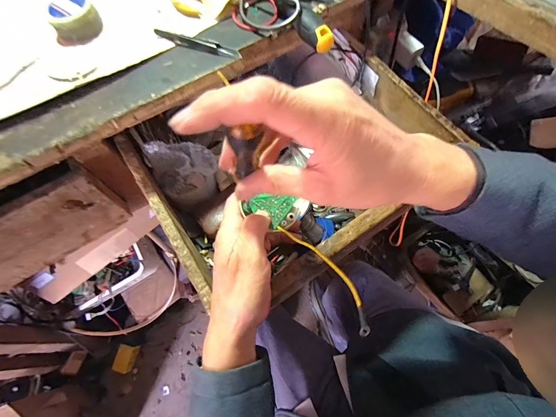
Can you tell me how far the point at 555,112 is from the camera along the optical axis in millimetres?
619

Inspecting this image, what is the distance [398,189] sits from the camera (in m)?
0.195

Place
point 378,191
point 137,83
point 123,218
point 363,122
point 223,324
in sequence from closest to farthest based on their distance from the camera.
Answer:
point 363,122 < point 378,191 < point 223,324 < point 137,83 < point 123,218

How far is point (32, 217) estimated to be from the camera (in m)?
0.353

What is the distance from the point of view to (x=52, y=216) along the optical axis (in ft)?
1.217

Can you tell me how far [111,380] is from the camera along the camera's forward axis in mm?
900

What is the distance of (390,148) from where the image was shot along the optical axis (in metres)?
0.179

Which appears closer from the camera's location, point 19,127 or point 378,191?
point 378,191

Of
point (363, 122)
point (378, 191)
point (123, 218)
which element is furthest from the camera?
point (123, 218)

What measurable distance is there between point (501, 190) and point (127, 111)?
341mm

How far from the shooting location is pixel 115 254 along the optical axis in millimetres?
683

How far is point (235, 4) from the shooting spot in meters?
0.358

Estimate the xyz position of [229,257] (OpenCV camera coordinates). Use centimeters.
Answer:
(-4.1, 4.2, 24.5)

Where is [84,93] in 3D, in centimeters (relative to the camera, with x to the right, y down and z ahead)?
(-20.9, -12.5, 30.9)

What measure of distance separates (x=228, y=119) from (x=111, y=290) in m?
0.781

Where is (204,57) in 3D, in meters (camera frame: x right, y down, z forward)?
(-0.084, -0.173, 0.326)

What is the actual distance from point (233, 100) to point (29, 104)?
0.956 ft

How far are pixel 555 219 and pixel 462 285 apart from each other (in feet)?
2.061

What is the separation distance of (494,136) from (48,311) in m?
1.176

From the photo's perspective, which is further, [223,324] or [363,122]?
[223,324]

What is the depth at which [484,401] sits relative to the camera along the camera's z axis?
28.6 cm

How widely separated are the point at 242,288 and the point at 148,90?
0.234 m
